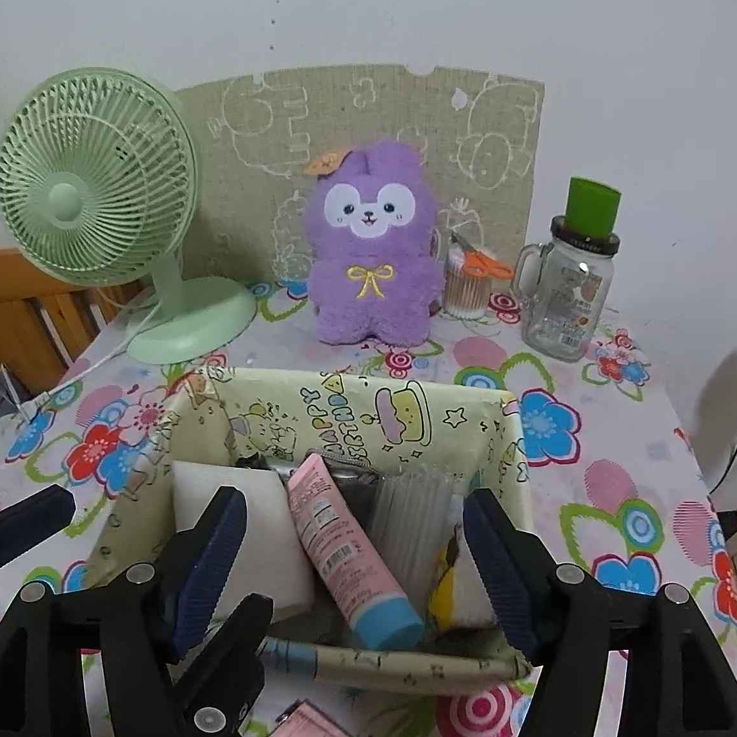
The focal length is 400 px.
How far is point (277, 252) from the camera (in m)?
0.51
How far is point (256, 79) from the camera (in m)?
0.34
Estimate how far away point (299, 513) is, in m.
0.23
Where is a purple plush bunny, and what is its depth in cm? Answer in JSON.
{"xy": [376, 279], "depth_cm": 37.0}
